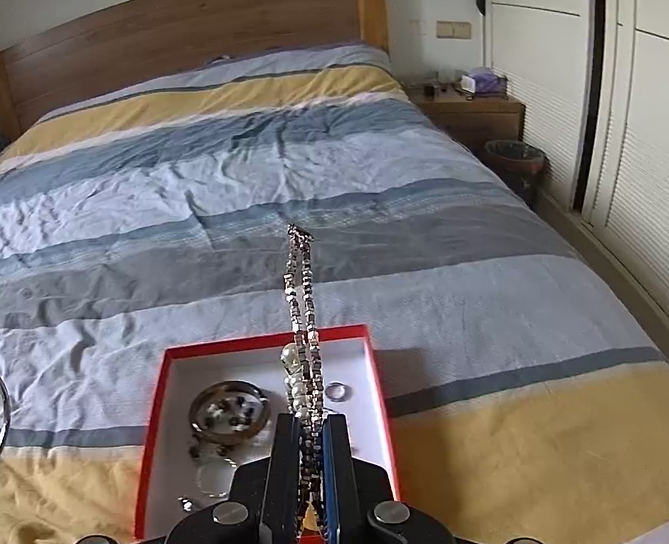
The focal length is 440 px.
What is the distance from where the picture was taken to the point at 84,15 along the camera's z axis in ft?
4.77

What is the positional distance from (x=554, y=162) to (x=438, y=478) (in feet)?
5.02

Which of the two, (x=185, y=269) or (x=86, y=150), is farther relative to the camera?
(x=86, y=150)

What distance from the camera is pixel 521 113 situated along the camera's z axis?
5.400 feet

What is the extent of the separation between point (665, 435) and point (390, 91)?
132.4cm

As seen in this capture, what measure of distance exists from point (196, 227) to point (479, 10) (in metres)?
1.80

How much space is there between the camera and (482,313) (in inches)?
18.72

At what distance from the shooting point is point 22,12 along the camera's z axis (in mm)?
1373

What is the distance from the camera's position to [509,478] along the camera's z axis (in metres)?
0.31

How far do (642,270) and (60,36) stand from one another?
240.2cm

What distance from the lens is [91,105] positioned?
140.7cm

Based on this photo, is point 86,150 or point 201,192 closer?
point 201,192

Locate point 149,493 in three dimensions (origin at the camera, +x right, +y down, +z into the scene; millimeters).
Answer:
(-152, 180, 306)

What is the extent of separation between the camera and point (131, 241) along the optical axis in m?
0.70

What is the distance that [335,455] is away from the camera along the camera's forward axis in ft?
0.32

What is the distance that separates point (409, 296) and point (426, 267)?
0.218 ft

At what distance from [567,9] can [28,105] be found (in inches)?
88.96

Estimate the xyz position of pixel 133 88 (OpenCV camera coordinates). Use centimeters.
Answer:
(-74.6, -71.8, 144.7)

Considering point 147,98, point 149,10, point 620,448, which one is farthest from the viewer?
point 149,10

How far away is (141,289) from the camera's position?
0.57 meters

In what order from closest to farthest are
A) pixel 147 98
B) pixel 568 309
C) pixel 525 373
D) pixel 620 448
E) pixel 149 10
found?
1. pixel 620 448
2. pixel 525 373
3. pixel 568 309
4. pixel 147 98
5. pixel 149 10

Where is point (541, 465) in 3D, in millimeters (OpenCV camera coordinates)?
(178, 158, 316)
